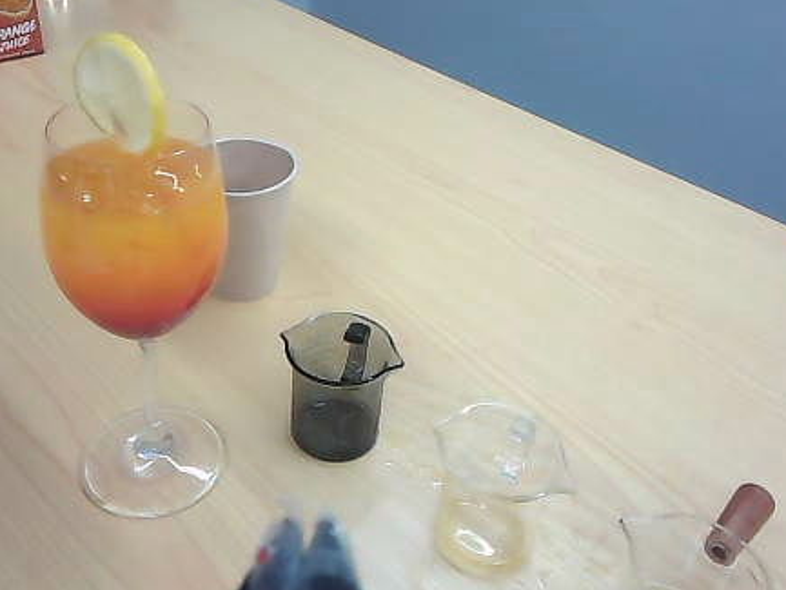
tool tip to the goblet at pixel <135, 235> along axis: 213 mm.
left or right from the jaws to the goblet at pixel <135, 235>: Left.
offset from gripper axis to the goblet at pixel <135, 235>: 96 mm left / 99 mm down.
